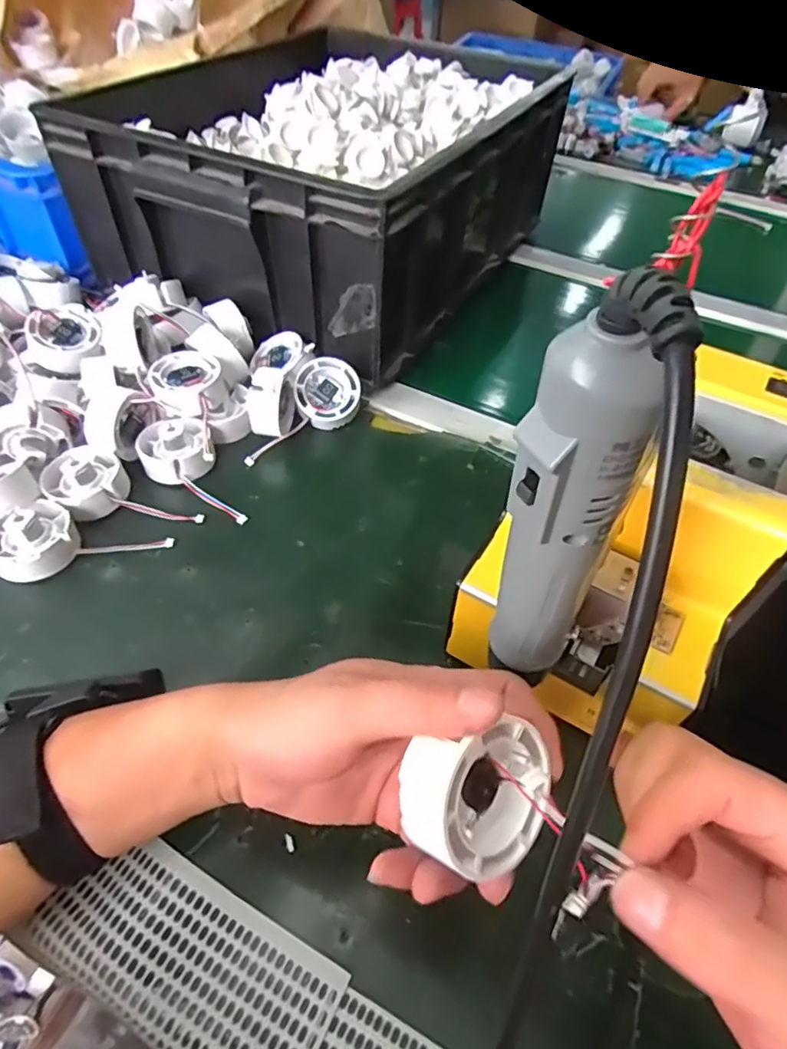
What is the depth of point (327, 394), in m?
0.483
